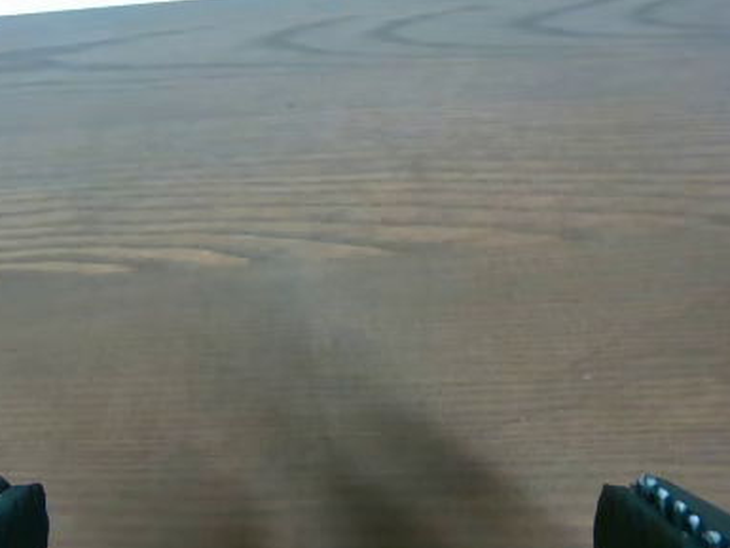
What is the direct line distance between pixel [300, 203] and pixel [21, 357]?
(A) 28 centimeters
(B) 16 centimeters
(B)

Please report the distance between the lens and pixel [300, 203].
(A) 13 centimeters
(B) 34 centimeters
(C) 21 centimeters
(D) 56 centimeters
(B)

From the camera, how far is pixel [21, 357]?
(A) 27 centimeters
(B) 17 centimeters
(A)

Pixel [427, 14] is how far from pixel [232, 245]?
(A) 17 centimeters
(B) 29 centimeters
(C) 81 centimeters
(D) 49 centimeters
(B)

